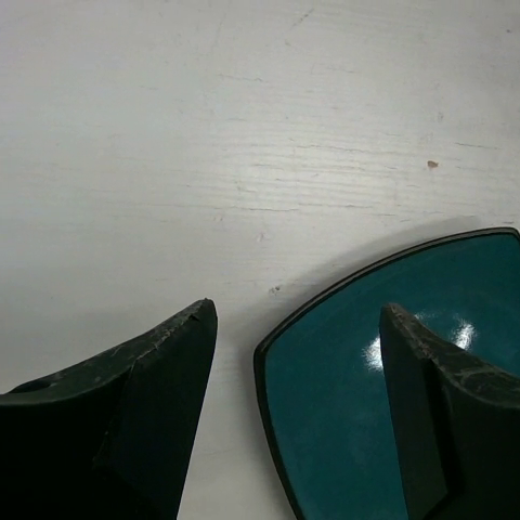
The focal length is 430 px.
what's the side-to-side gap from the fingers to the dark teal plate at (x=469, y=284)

Right: 9.6 centimetres

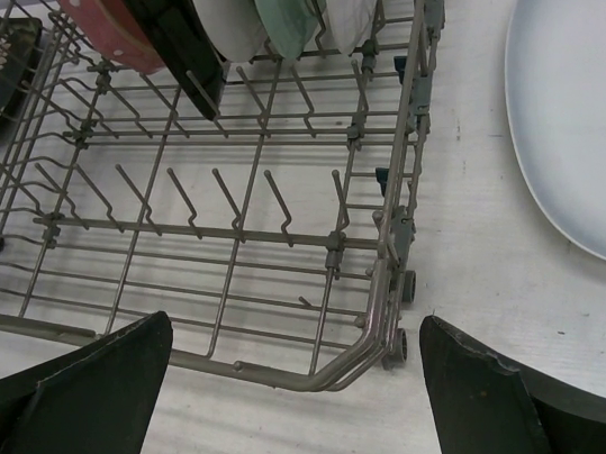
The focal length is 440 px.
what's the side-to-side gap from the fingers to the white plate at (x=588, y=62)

Right: 23.8 centimetres

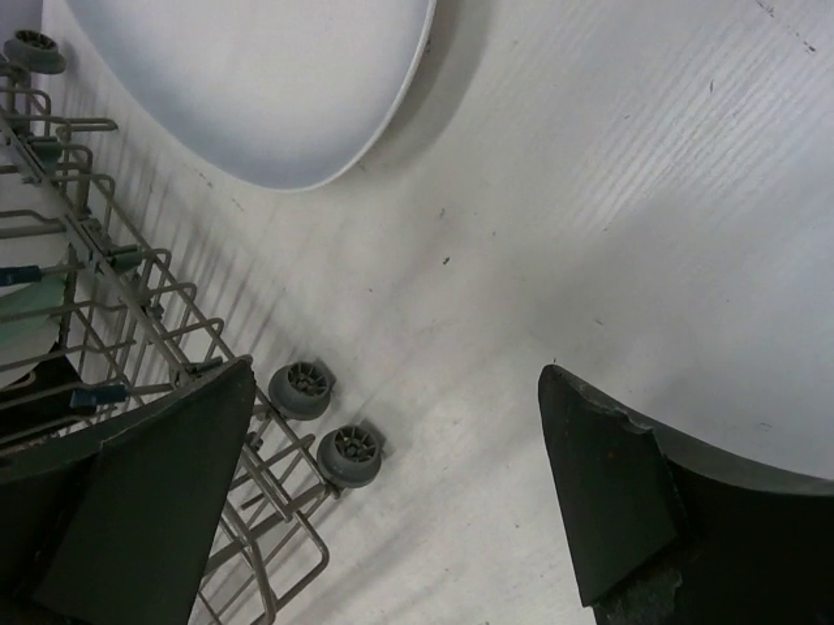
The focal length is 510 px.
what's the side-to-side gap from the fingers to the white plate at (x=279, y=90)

Left: 6.7 centimetres

